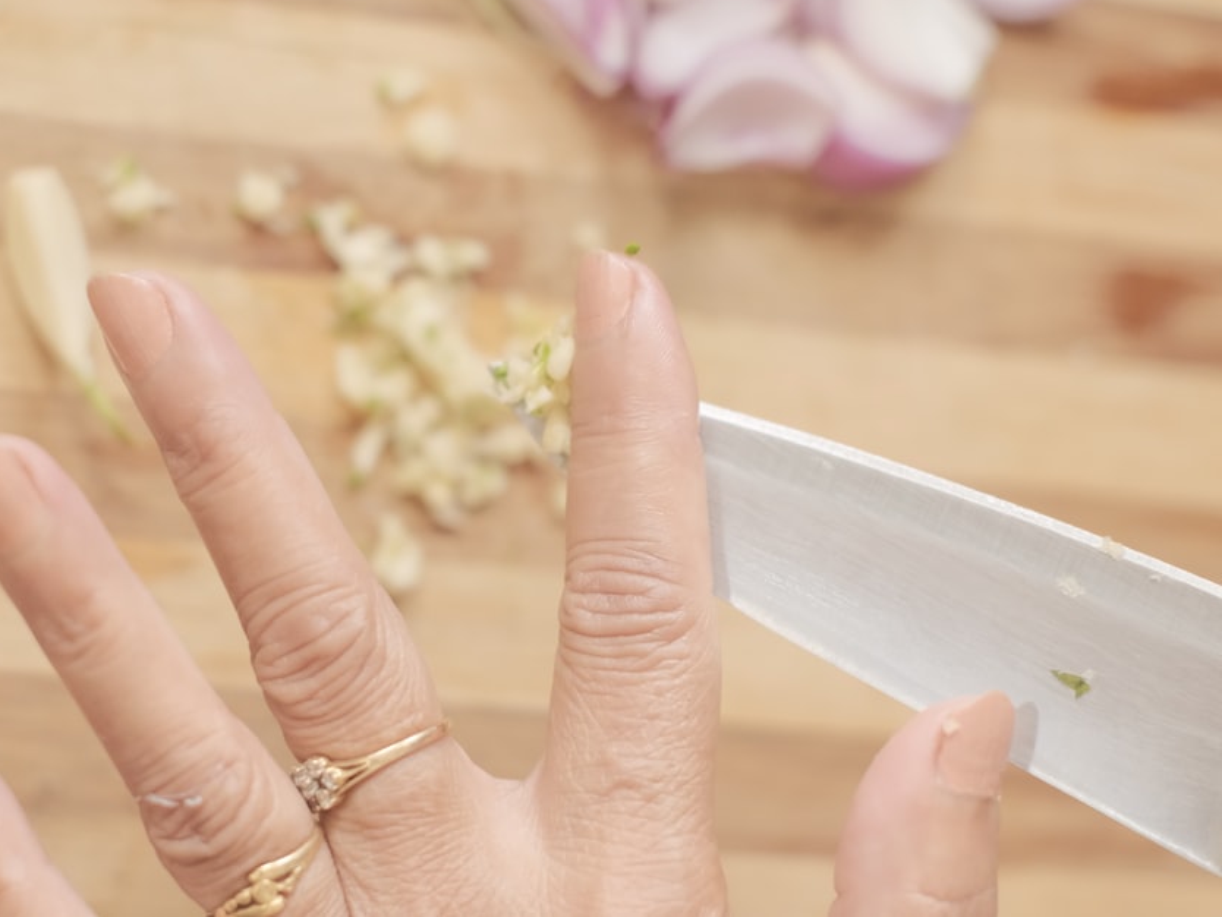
Question: Please compare the peeled garlic clove located at 54,276 and the gold ring located at 353,771 and say which is nearer to the camera.
Answer: The gold ring.

Question: is point 786,106 more distant from the lens than point 995,667
Return a boolean.
Answer: True

Question: Work out how far point 35,284 is from the peeled garlic clove located at 54,276. A rough figure will do.
Answer: Roughly 3 millimeters.

Question: Looking at this photo, what's the depth of point 35,284? A rough figure will do.
Answer: Roughly 284 millimeters.

Question: From the camera, how far is point 50,129? A rough figure will do.
Answer: Roughly 293 millimeters.

Question: The gold ring located at 353,771 and point 995,667: distance? A rough figure will do.
Answer: Roughly 74 millimeters.

